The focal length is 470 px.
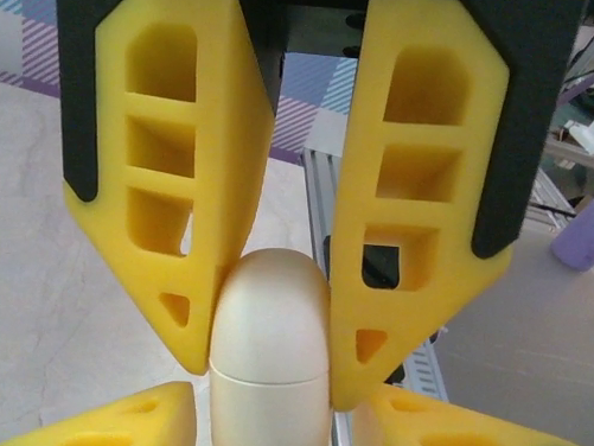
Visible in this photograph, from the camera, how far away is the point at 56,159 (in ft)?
1.774

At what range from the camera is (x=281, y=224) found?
0.603 meters

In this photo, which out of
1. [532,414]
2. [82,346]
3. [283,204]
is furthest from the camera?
[283,204]

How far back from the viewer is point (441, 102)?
69mm

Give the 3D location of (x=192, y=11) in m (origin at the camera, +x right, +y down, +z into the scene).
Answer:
(-0.014, -0.028, 0.062)

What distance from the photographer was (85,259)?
449 millimetres

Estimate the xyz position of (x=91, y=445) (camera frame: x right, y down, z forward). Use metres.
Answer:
(-0.030, 0.033, 0.066)

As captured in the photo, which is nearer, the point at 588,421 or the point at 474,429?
the point at 474,429

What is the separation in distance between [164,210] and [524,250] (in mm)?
798

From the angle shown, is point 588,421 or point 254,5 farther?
point 588,421

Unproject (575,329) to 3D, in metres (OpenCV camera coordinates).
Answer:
(0.383, 0.146, 0.657)

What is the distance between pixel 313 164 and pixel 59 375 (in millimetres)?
493

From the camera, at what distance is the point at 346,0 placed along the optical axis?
91 mm

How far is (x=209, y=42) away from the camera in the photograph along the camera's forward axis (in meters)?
0.063

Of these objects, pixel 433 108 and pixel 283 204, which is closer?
pixel 433 108

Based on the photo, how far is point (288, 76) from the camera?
0.694 metres

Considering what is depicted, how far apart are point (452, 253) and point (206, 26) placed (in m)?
0.046

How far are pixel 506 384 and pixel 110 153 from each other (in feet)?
1.855

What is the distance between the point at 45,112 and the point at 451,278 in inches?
25.93

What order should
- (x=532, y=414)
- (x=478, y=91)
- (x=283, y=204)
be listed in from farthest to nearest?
(x=283, y=204) > (x=532, y=414) > (x=478, y=91)

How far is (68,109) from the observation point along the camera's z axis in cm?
6.6

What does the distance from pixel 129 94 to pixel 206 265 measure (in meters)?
0.027

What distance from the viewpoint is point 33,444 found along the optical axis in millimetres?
64
